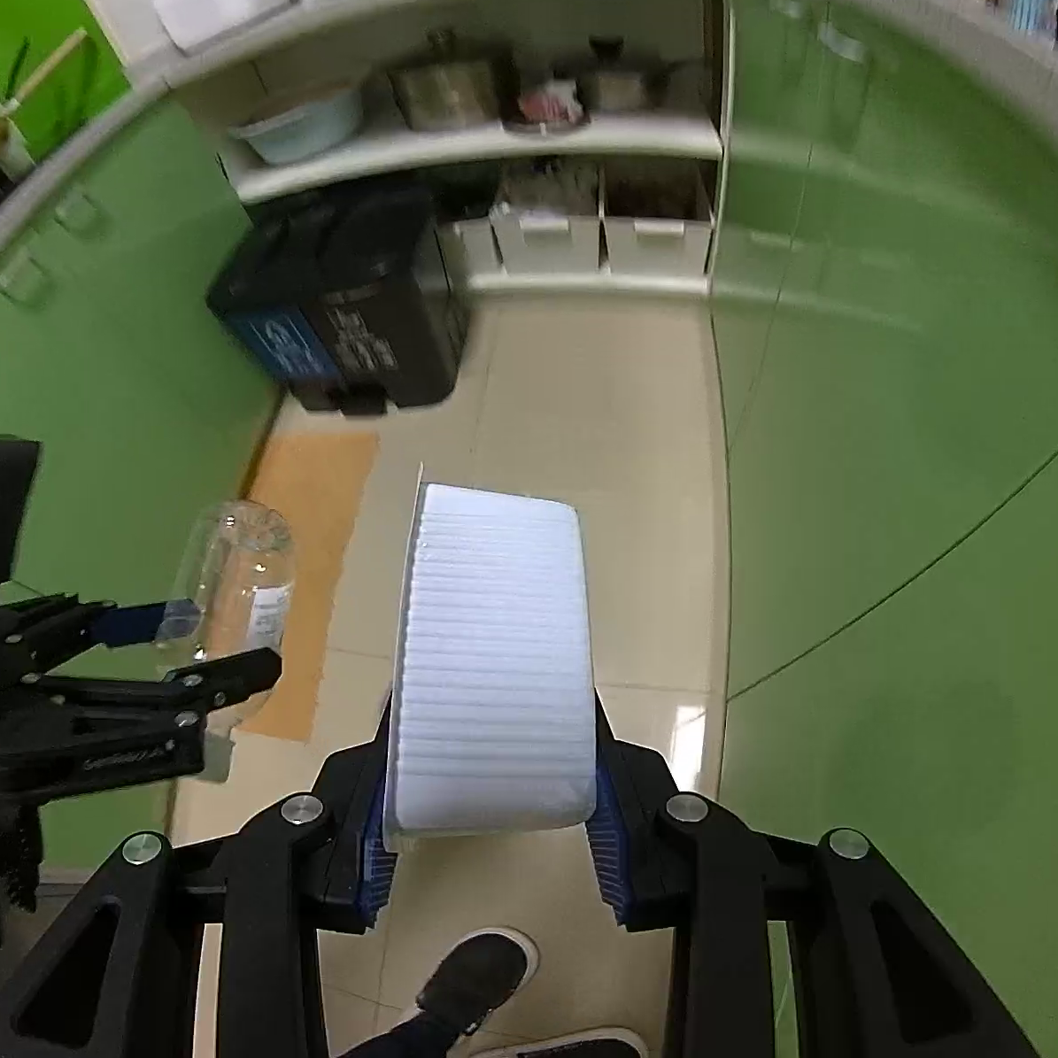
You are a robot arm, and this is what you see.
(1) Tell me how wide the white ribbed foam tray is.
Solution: Approx. 3.8 centimetres.
